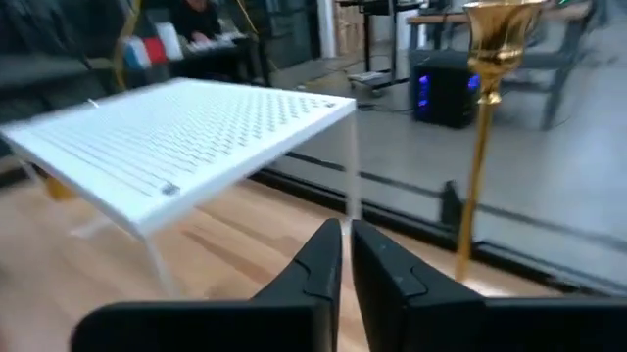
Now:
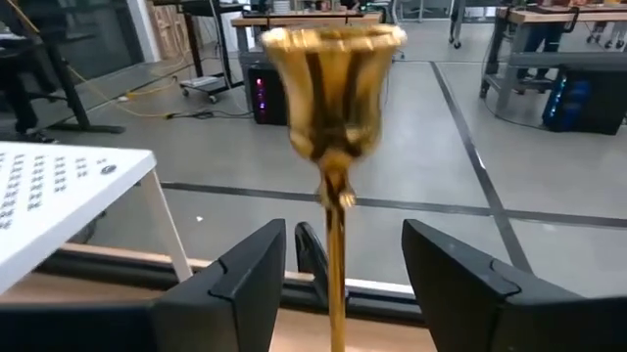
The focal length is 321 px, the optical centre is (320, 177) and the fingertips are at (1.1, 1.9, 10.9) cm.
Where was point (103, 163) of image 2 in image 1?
[326, 102]
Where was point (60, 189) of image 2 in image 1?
[303, 112]
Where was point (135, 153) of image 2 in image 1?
[344, 98]
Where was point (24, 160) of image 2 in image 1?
[271, 97]
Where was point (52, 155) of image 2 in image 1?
[293, 96]
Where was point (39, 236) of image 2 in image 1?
[288, 137]
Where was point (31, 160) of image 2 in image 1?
[276, 97]
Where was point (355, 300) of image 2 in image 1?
[481, 245]
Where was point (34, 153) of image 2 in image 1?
[277, 93]
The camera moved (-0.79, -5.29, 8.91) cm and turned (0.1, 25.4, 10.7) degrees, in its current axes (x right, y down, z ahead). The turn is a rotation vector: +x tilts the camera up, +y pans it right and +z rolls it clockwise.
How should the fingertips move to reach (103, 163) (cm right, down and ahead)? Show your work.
In image 1: (326, 102)
Lens distortion: small
Without the rotation = (326, 102) rotated by (-0.1, -25.4, -10.7) degrees = (159, 109)
Parallax in x = 159 - 103 = 56 px
Pixels from centre = 159 - 320 = -161 px
Depth = (focal length * move right - pixels from centre * move ahead) / parallax = (321 * (-0.79) - (-161) * 8.91) / 56 = (-253.59 - (-1434.51)) / 56 = 1180.92 / 56 = 21.1 cm
Right of the camera: about -14.5 cm
Down from the camera: about -0.9 cm
Offset = (right, down, depth) - fingertips = (-14.5, -0.9, 21.1) - (1.1, 1.9, 10.9) = (-15.6, -2.8, 10.2) cm
Between the fingers? no
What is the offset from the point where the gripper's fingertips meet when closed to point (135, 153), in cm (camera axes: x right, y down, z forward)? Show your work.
In image 1: (344, 98)
Lens distortion: small
Without the rotation = (344, 98) rotated by (-0.1, -25.4, -10.7) degrees = (180, 103)
Parallax in y = 103 - 153 = -50 px
Pixels from centre = 103 - 177 = -74 px
Depth = (focal length * move down - pixels from centre * move ahead) / parallax = (321 * (-5.29) - (-74) * 8.91) / (-50) = (-1698.09 - (-659.34)) / (-50) = -1038.75 / (-50) = 20.8 cm
Right of the camera: about -12.2 cm
Down from the camera: about -1.6 cm
Offset = (right, down, depth) - fingertips = (-12.2, -1.6, 20.8) - (1.1, 1.9, 10.9) = (-13.3, -3.5, 9.9) cm
Between the fingers? no
